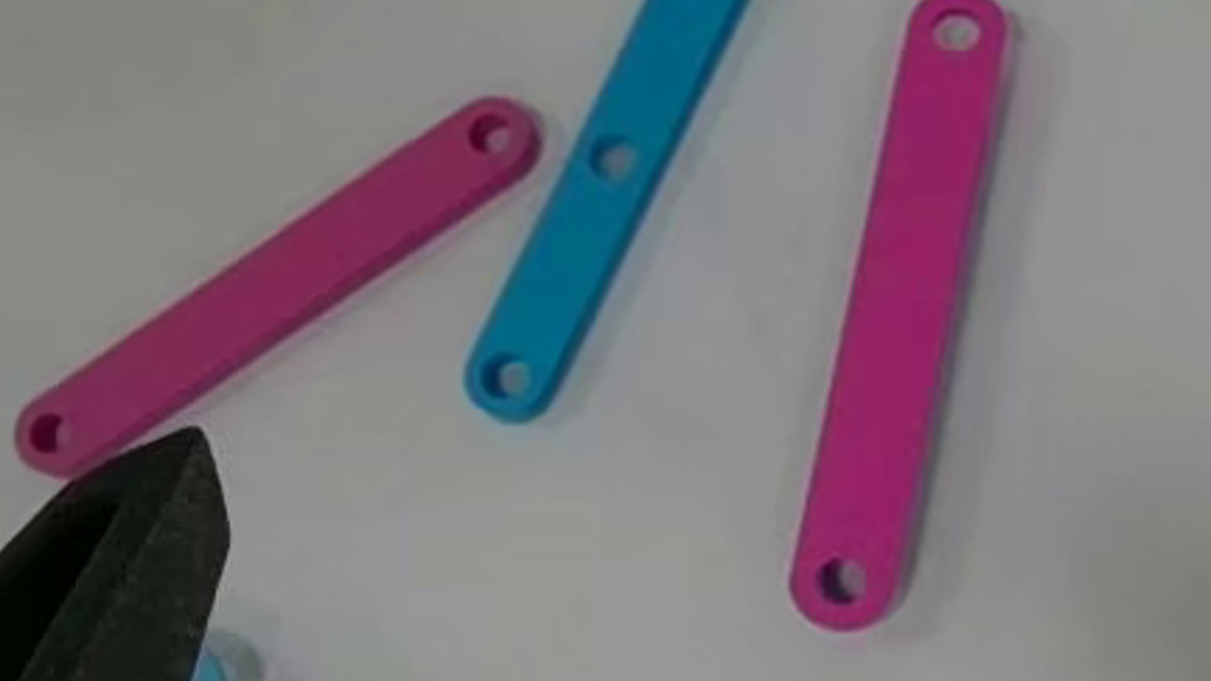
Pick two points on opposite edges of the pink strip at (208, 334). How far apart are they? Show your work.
Actual span ≈ 13.1 cm
Endpoints: (27, 459), (528, 115)
Span in the image = √((528 - 27)² + (459 - 115)²) = 608 px
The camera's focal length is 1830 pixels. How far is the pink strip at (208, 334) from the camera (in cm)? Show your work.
Depth = focal length × actual span / span in the image = 1830 × 13.1 / 608 = 39.4 cm
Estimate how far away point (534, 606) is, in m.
0.369
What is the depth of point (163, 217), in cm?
40.1
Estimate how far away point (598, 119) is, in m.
0.381
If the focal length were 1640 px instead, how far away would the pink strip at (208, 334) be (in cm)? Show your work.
Depth = focal length × actual span / span in the image = 1640 × 13.1 / 608 = 35.3 cm
